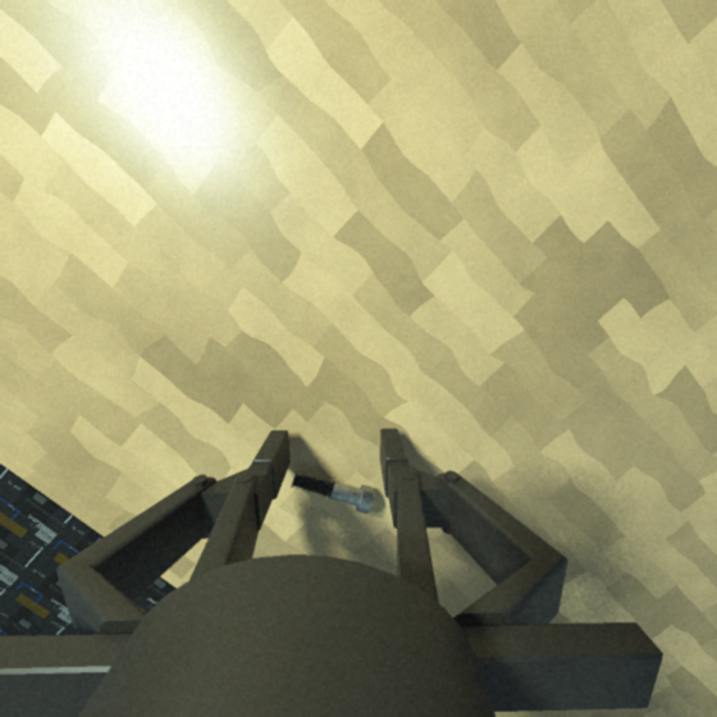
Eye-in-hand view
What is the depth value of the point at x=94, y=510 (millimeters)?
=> Depth: 152 mm.
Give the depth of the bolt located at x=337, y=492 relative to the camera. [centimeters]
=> The bolt located at x=337, y=492 sits about 14 cm away.
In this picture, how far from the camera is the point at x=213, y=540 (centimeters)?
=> 7 cm, roughly.
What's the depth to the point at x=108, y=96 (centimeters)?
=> Maybe 11 cm.
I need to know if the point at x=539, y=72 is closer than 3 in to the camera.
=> No
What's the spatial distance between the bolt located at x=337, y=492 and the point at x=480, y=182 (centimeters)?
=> Estimated: 15 cm.
